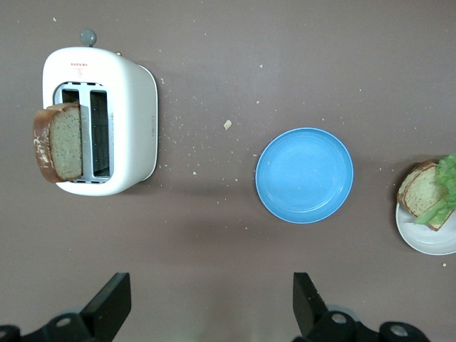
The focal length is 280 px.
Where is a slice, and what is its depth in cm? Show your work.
Pixel: (58, 142)
Edge pixels: (56, 105), (59, 181)
Span in the image = √((59 − 56)² + (181 − 105)²) = 76 px
Actual span ≈ 10.1 cm
Depth = focal length × actual span ÷ span in the image = 280 × 10.1 ÷ 76 = 37.2 cm
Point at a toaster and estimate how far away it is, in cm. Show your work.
Pixel: (115, 89)
Edge pixels: (100, 48), (100, 195)
Span in the image = 195 − 48 = 147 px
Actual span ≈ 21.5 cm
Depth = focal length × actual span ÷ span in the image = 280 × 21.5 ÷ 147 = 41.0 cm
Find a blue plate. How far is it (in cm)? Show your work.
Pixel: (304, 167)
Edge pixels: (256, 175), (353, 175)
Span in the image = 353 − 256 = 97 px
Actual span ≈ 19.6 cm
Depth = focal length × actual span ÷ span in the image = 280 × 19.6 ÷ 97 = 56.6 cm
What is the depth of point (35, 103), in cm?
55.7
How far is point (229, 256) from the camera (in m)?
0.61
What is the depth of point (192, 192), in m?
0.59
